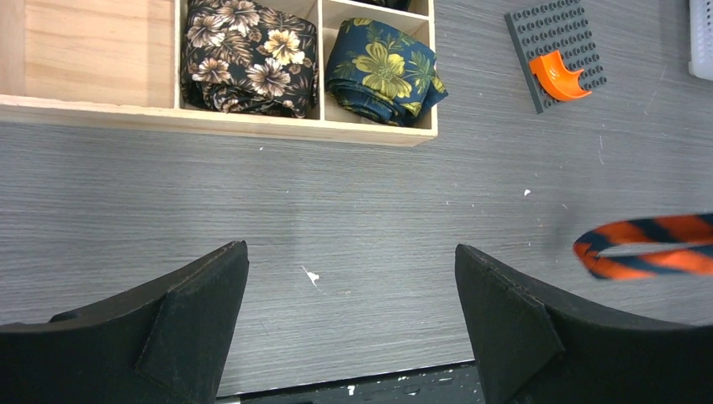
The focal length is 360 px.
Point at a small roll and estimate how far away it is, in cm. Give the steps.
Pixel: (248, 73)
Endpoints: (183, 52), (317, 62)
Span in the image = sqrt((317 - 183)^2 + (62 - 52)^2) = 134 px
Actual span: about 9.5 cm
Depth = focal length * actual span / span in the image = 360 * 9.5 / 134 = 25.5 cm
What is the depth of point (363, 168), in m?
0.363
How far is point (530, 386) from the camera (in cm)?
8.5
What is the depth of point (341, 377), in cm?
34.8
